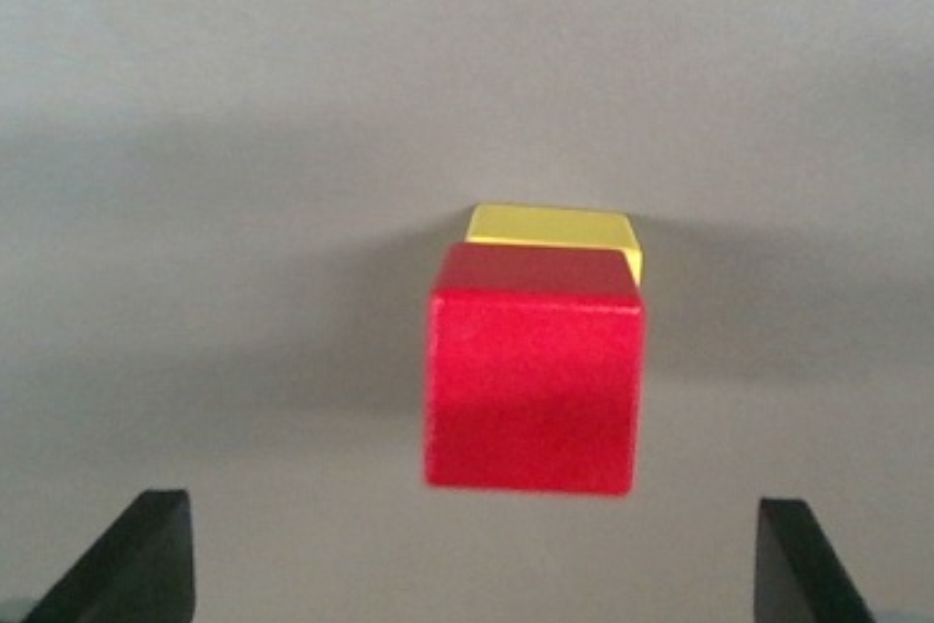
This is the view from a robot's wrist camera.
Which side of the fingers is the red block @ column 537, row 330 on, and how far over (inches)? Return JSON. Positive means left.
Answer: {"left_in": -0.4}
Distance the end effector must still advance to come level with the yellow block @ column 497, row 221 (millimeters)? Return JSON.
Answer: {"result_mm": 134}
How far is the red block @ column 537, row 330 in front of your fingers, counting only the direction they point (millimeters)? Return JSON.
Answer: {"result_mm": 58}
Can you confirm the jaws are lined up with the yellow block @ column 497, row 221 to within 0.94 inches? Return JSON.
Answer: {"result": false}
